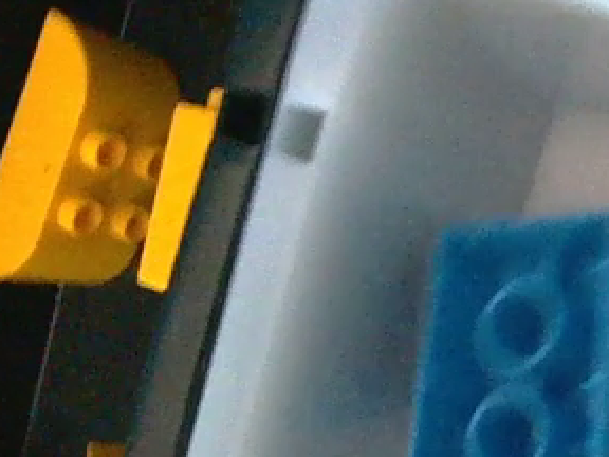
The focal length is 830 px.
How far would I have to move to get from point (588,331) to the white bin at (407,11) in a straight line? Report lengths in centimetres.
~5.1 centimeters
How far is point (506,316) from where the picture was taken? Report lengths in centimetres.
~11.9 centimeters
Compute the depth of the white bin at (407,11) in camera coordinates. Report lengths in centimetres.
~11.2 centimeters
Work out which of point (379,447) and point (588,331) is closer to the camera.
point (588,331)
Point (267,235): more than 20 centimeters from the lens or not? Return a boolean.
false
Camera-to-point (339,352) range? Report lengths in centimetres.
~12.9 centimeters
Checking: how far is point (240,335) from my camera right now? Report lengths in centimetres.
~11.6 centimeters
For the log: distance between point (267,235) and point (339,352)? Report lengths in centimetres.
~2.5 centimeters
